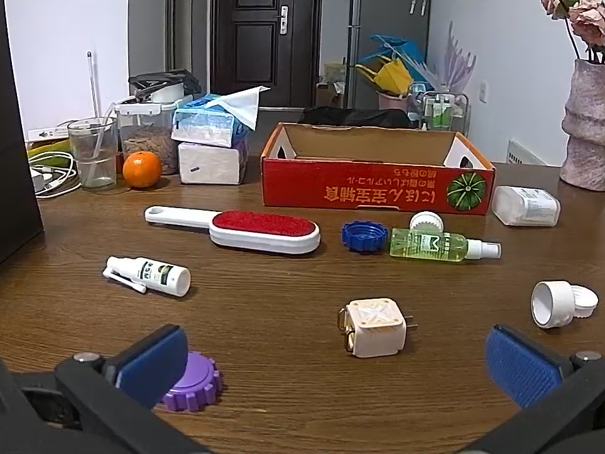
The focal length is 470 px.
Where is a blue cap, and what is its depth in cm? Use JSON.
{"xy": [364, 236], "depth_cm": 53.9}
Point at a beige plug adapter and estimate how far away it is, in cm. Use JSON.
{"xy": [375, 327], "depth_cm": 36.3}
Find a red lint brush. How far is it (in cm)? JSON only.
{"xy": [246, 228], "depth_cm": 52.6}
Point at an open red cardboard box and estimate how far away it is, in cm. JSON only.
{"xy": [376, 178], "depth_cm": 63.6}
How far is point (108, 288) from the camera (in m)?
0.44
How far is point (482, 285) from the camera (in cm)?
48.6
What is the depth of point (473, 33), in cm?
221.9
